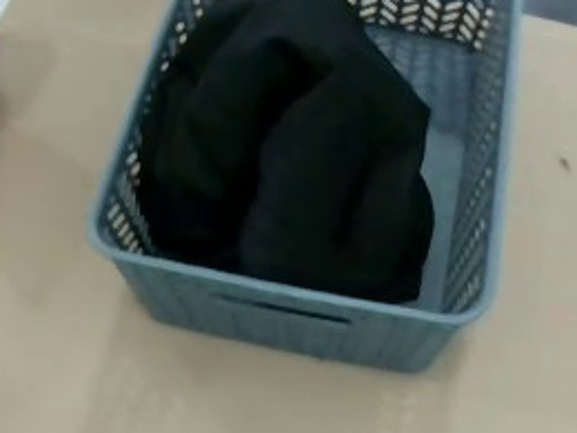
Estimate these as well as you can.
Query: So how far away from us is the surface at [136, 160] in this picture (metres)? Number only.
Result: 0.476
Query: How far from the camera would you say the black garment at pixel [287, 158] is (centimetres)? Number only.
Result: 42.3
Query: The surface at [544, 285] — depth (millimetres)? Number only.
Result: 548
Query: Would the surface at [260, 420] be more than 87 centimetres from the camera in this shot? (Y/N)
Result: N
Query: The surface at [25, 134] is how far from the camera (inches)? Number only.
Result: 24.0
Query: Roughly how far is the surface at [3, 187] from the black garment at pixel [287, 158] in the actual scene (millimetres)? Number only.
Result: 270
